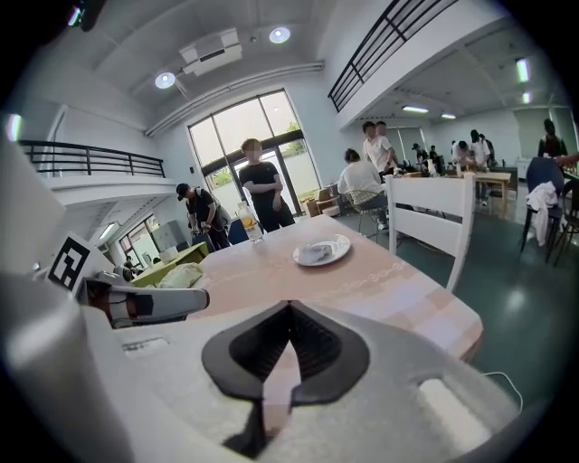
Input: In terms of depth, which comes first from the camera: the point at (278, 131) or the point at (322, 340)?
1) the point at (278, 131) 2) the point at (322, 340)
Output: 2) the point at (322, 340)
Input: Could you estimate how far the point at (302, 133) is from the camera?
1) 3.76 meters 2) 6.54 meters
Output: 1) 3.76 meters
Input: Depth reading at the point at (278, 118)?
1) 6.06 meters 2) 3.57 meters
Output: 2) 3.57 meters
